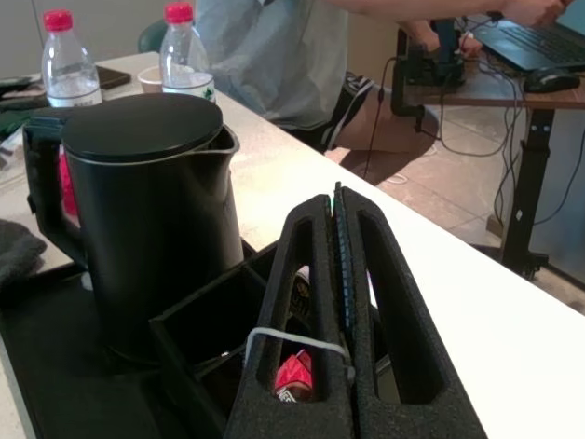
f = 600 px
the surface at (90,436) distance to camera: 43 cm
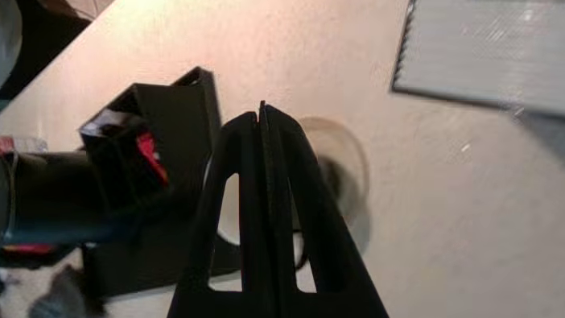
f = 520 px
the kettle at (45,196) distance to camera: 60 cm
